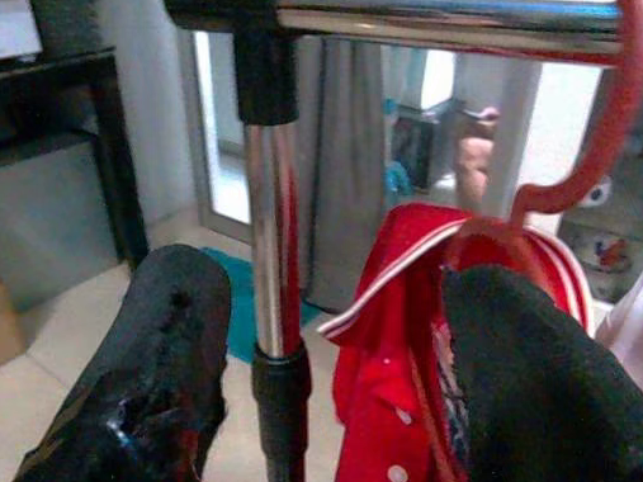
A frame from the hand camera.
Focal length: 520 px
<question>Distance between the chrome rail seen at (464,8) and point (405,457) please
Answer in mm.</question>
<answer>It comes to 236 mm.</answer>
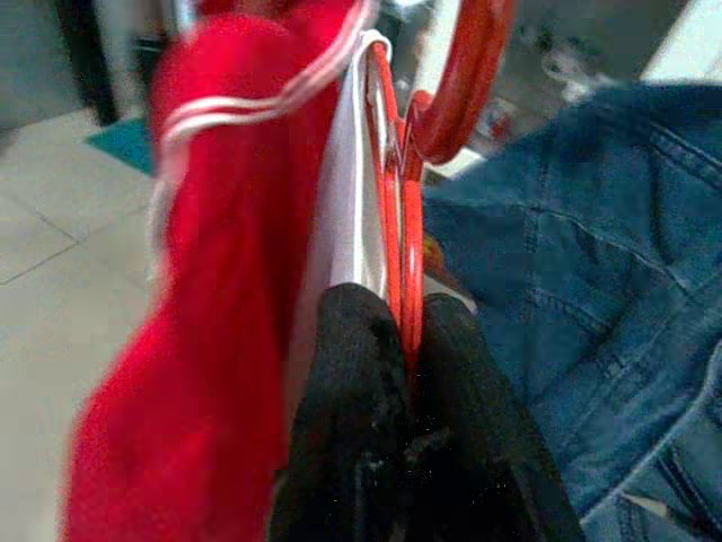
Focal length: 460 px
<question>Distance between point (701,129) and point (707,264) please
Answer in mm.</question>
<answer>It comes to 64 mm.</answer>
